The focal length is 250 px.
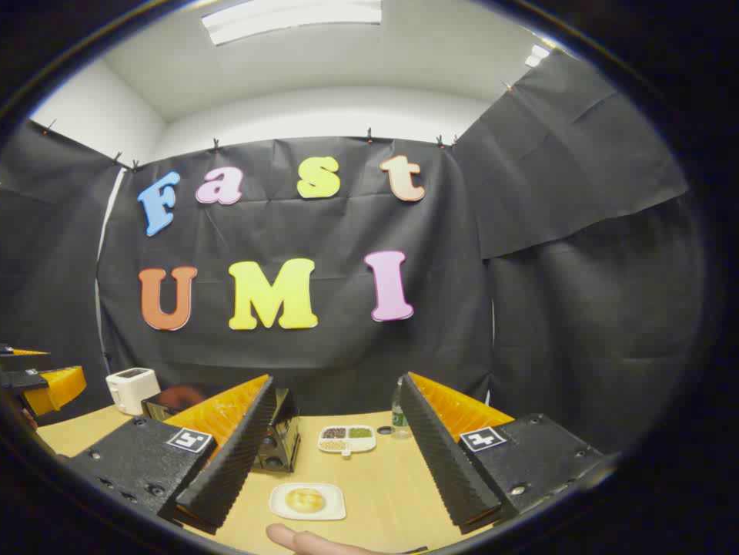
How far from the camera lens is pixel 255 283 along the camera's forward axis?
2.959 ft

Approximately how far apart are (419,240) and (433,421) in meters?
0.988

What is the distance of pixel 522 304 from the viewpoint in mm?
825

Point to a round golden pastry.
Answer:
(306, 501)

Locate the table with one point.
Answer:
(380, 478)

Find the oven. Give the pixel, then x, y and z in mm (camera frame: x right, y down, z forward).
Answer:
[276, 439], at (-173, 374, 366)

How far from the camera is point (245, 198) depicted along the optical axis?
944 mm

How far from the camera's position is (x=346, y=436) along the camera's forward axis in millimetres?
599

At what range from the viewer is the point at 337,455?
0.493 m

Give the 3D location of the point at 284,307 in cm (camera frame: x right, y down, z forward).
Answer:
(-32.9, 13.5, 90.8)

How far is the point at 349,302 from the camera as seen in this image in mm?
946

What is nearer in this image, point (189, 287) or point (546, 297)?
point (546, 297)

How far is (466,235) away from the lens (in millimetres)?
1086

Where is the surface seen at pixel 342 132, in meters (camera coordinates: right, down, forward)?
(-0.122, -0.932, 1.165)

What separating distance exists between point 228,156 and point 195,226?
1.472 ft

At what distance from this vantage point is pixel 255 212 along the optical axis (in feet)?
3.099

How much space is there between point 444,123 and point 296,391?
6.872ft

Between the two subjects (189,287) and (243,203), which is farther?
(243,203)

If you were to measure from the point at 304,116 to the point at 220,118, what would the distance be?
70.7cm
